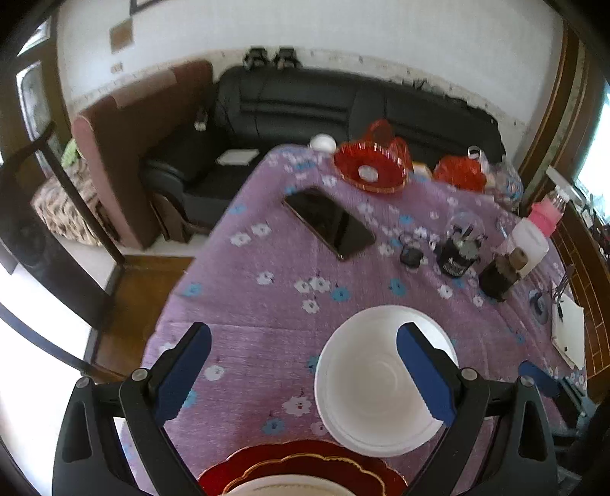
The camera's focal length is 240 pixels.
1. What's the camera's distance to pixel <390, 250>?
34.5 cm.
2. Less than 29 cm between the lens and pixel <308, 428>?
Yep.
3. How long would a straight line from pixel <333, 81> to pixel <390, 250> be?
115.0 cm.
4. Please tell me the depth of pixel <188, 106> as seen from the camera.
103.9 cm.
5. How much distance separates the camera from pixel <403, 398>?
20.8 cm.
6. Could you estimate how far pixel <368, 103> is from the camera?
102.1 cm.
